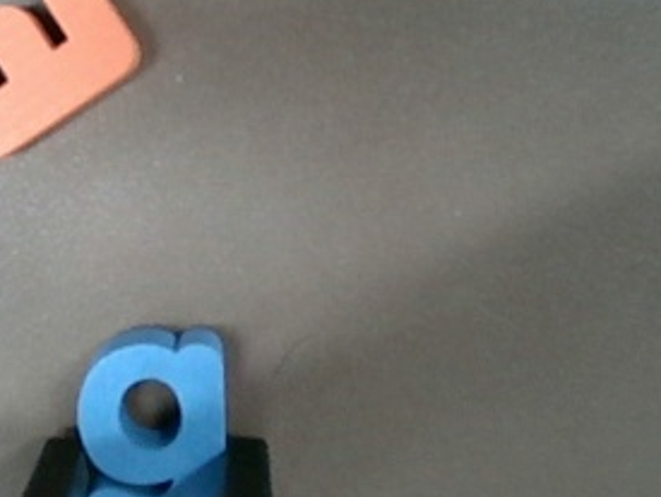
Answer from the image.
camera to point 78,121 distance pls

I'd estimate 14.9 centimetres.

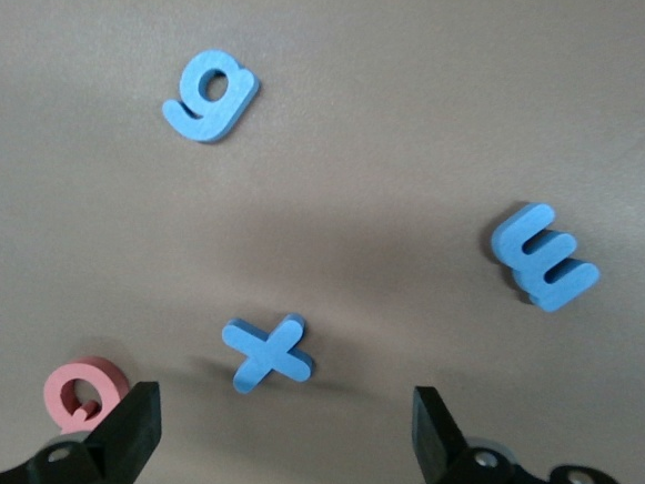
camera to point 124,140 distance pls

I'd estimate 16.3 centimetres.

